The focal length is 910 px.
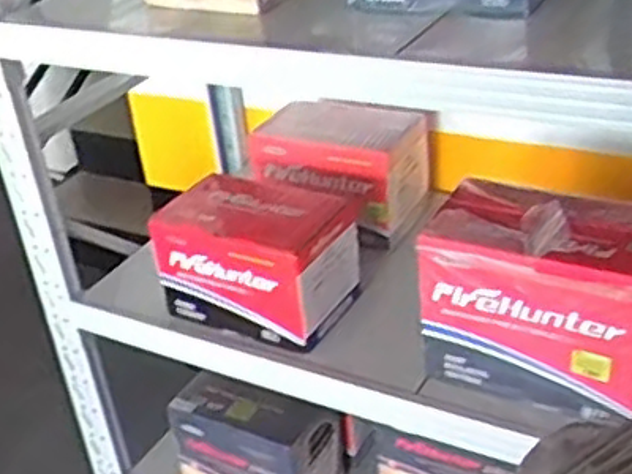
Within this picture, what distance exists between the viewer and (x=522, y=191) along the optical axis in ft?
4.11

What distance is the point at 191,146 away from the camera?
2026mm

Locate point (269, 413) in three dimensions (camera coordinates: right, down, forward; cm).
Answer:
(-8.3, 31.4, 161.9)

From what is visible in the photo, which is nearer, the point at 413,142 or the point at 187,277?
the point at 187,277

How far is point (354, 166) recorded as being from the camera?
5.113ft

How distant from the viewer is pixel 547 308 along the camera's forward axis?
1175 mm

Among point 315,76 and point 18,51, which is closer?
point 315,76

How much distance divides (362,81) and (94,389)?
885mm

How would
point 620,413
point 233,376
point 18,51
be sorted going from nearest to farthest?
point 620,413
point 18,51
point 233,376

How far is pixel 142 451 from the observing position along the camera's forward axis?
1.74m

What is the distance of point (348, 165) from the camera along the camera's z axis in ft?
5.15

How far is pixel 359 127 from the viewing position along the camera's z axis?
1.60 m

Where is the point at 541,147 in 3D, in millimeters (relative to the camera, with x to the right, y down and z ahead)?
(401, -159, 1624)

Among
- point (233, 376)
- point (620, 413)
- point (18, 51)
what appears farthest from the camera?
point (233, 376)

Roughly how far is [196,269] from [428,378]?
403mm

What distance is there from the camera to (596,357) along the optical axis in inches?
46.20

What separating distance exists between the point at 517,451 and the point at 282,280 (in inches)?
16.43

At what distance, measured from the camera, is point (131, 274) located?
151.0 cm

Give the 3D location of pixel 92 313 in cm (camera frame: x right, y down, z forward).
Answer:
(-39.2, 13.4, 158.6)

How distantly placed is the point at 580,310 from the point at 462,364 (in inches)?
7.95

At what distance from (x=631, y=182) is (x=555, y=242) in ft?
1.35

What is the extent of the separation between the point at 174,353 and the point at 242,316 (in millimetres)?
187

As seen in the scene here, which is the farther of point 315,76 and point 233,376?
point 233,376
